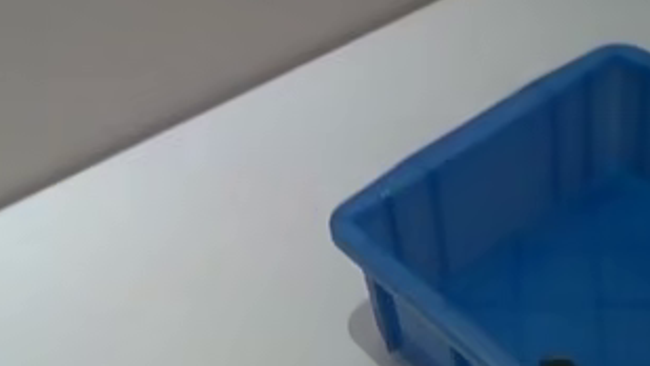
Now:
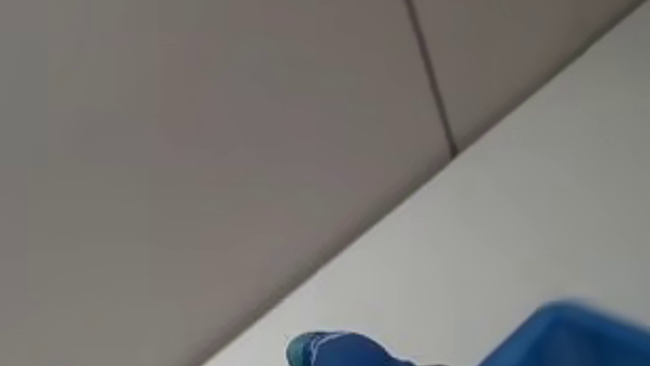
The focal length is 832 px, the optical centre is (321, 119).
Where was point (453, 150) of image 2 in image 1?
out of view
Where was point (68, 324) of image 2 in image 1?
[156, 9]
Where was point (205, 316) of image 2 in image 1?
[278, 38]
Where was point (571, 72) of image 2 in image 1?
out of view
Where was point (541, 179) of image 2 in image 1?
out of view
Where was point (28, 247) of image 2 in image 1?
out of view
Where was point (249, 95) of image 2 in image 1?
out of view
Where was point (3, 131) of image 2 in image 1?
out of view
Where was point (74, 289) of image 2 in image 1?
out of view
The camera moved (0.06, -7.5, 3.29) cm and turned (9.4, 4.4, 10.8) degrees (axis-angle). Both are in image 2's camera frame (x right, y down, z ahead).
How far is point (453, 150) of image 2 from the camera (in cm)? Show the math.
In image 1: out of view, so can't triangulate
Depth by eye ≈ 63.1 cm
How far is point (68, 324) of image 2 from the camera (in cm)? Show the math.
In image 1: (156, 9)
Lens distortion: small
With the camera's turn undone = (156, 9) rotated by (-9.4, -4.4, -10.8) degrees = (85, 184)
Parallax in y = 184 - 324 = -140 px
Pixels from centre = 184 - 119 = 65 px
Depth = (focal length · move down - pixels from centre · move ahead) / parallax = (832 · (-7.5) - 65 · 3.29) / (-140) = (-6240 - 213.85) / (-140) = -6453.85 / (-140) = 46.1 cm
